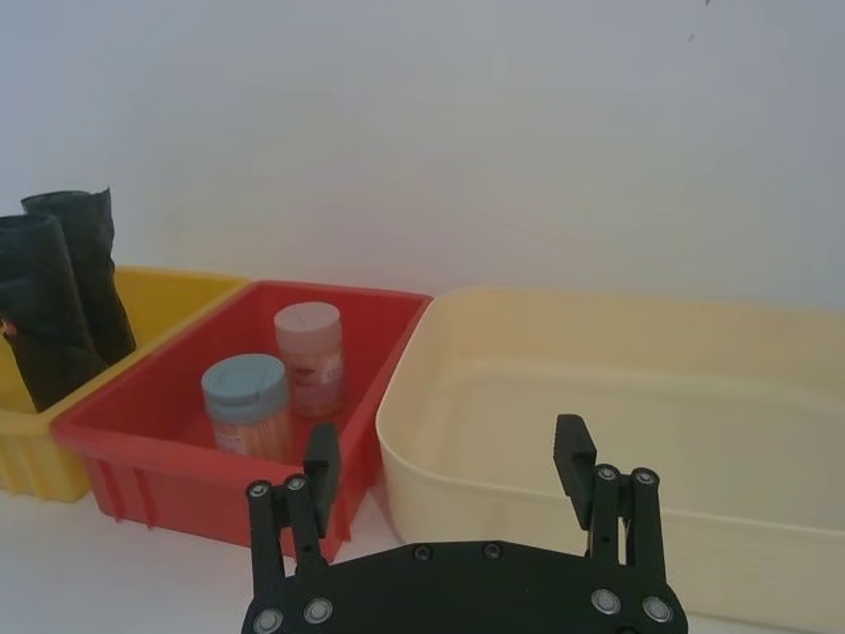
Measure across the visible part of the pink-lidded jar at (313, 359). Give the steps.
Physical size ≈ 9.1 cm
Endpoints: (305, 302), (321, 416)
Size in the image = √((321 - 305)² + (416 - 302)²) = 115 px
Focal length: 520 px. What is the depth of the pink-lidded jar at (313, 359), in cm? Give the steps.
Distance = focal length · physical size / size in the image = 520 · 9.1 / 115 = 41.1 cm
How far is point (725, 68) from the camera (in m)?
0.421
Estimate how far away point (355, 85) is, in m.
0.487
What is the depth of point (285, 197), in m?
0.548
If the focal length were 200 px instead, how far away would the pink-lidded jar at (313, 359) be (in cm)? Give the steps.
Distance = focal length · physical size / size in the image = 200 · 9.1 / 115 = 15.8 cm
